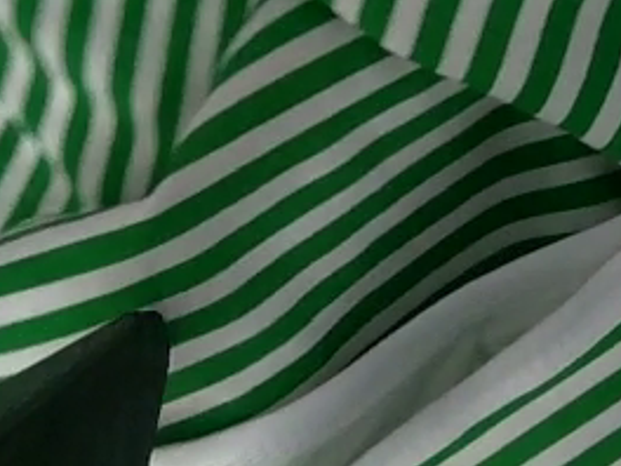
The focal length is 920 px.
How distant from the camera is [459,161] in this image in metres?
0.167

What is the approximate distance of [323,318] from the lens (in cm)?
16.6

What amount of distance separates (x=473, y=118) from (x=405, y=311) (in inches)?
1.49

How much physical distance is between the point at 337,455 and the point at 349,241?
40 millimetres

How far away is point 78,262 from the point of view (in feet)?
0.511

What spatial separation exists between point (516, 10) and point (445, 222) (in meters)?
0.042

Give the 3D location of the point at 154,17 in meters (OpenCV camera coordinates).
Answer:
(-0.030, -0.042, 0.183)

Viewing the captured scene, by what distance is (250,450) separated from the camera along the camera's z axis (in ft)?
0.549

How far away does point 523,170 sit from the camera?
0.170m

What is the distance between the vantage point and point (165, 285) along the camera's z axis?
0.515ft

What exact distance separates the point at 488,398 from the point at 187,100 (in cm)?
8.4

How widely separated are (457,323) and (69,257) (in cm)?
6.8

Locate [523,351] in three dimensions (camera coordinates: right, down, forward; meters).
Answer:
(0.038, 0.021, 0.161)

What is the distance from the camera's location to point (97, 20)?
0.182 m

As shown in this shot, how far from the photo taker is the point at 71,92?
0.633 ft

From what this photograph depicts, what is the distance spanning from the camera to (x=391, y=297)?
0.558ft

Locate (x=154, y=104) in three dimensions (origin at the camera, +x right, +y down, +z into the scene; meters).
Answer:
(-0.031, -0.026, 0.191)
